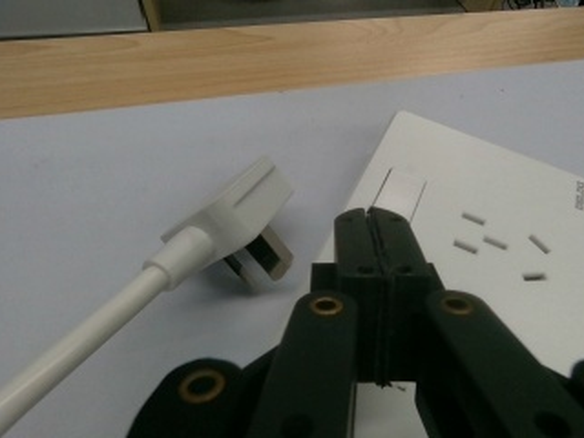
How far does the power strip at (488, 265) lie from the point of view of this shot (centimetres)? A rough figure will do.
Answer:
Seen from the camera, the power strip at (488, 265) lies at a depth of 12 centimetres.
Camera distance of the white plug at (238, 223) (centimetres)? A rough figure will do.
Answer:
From where the picture was taken, the white plug at (238, 223) is about 11 centimetres away.
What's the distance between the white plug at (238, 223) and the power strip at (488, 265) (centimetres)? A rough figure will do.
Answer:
The distance separating the white plug at (238, 223) and the power strip at (488, 265) is roughly 8 centimetres.
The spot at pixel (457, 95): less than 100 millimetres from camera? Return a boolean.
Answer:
false
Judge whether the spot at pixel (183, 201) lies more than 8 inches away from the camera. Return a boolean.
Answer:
false
